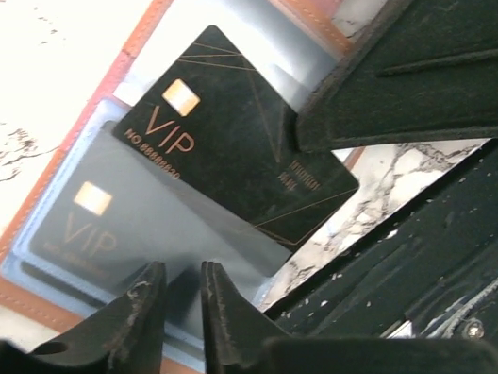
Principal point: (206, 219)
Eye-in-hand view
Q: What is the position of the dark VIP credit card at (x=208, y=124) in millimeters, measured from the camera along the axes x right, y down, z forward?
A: (1, -35, 153)
